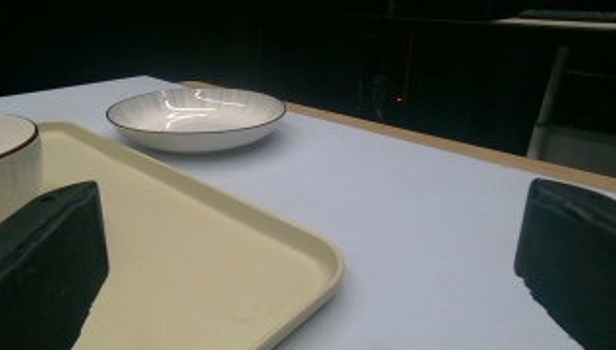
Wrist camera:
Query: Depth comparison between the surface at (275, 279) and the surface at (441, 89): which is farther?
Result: the surface at (441, 89)
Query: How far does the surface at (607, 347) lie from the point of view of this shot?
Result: 76 millimeters
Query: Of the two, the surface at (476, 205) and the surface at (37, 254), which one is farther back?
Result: the surface at (476, 205)
